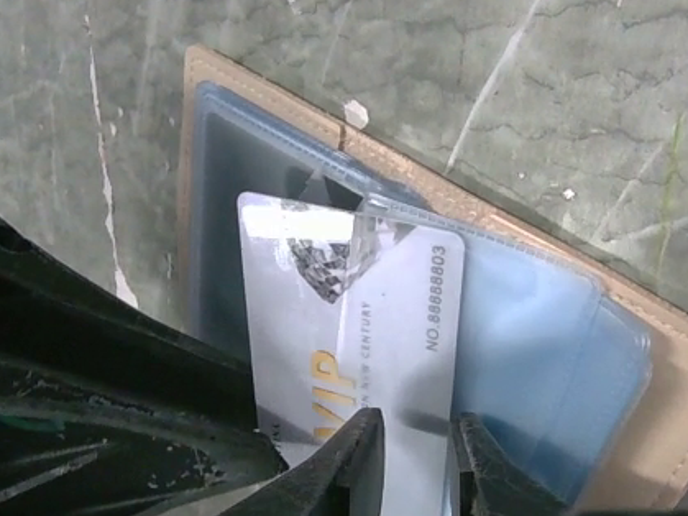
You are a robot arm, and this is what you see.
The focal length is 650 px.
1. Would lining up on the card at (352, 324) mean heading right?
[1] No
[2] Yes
1
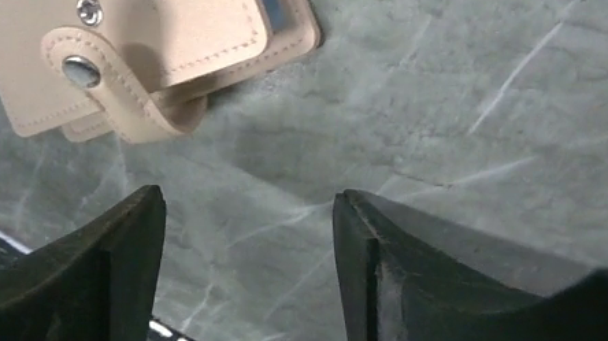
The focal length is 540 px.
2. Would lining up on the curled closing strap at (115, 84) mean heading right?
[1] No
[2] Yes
1
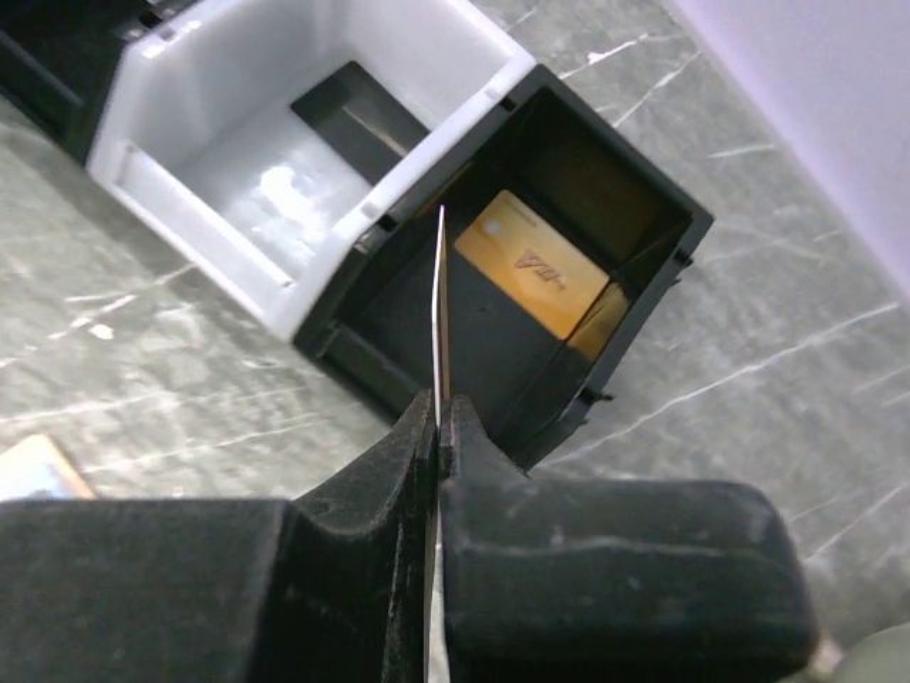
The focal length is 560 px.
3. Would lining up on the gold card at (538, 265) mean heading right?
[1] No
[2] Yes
2
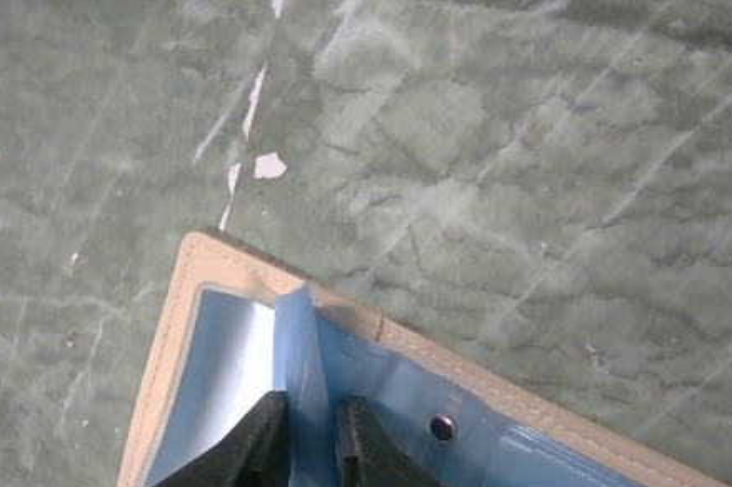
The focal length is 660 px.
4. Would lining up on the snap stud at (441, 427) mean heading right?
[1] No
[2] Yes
2
